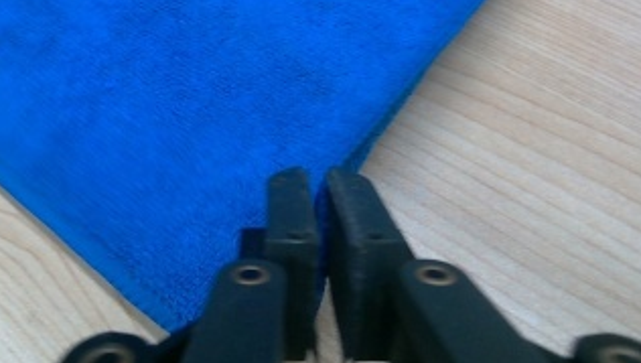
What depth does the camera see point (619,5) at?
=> 0.172 m
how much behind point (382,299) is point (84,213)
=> 0.047 m
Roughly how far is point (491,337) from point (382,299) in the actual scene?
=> 0.021 m
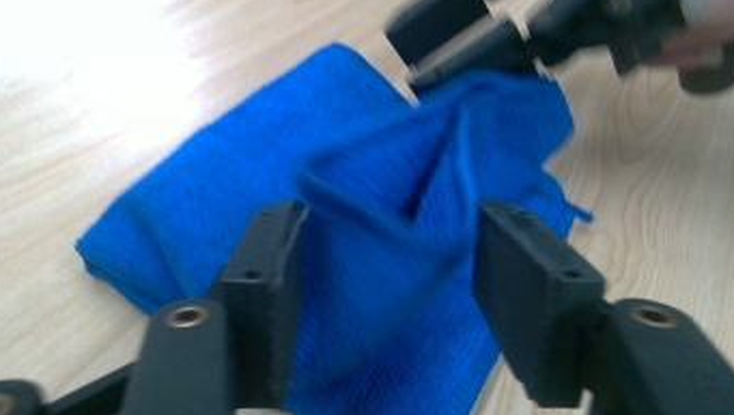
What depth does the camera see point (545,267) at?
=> 0.073 m
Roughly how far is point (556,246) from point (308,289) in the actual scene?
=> 0.052 m
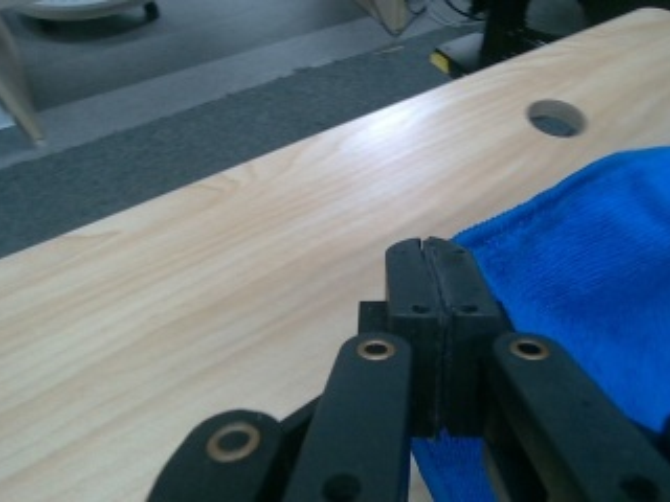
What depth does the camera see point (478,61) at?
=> 1.367 m
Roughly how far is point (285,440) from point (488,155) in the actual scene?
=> 0.314 m
